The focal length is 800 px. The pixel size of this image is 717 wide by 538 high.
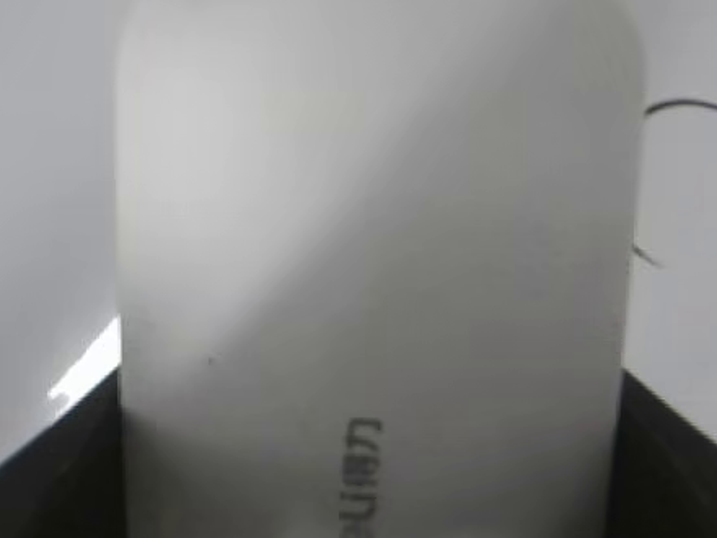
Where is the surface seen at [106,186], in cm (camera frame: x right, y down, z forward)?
(-9.6, -3.1, 30.6)

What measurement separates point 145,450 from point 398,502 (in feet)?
0.10

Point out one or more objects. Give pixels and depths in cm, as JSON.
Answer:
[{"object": "eraser", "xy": [382, 176], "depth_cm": 8.8}]

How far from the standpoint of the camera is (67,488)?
0.275 feet

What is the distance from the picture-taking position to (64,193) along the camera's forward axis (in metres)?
0.30

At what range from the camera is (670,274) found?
32.7 cm

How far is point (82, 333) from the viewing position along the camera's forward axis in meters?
0.31

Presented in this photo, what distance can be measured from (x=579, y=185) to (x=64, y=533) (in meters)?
0.07

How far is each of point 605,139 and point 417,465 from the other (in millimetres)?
43

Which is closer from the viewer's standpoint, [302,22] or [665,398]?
[302,22]

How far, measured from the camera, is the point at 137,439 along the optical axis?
0.10 metres

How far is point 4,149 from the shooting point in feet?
0.99

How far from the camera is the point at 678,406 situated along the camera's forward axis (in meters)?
0.33

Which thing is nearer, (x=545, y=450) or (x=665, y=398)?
(x=545, y=450)

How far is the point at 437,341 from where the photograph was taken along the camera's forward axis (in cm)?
9.2

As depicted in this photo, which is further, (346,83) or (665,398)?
(665,398)

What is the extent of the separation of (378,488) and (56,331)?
245 millimetres

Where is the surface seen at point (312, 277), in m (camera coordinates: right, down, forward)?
(-0.005, 0.001, 0.091)
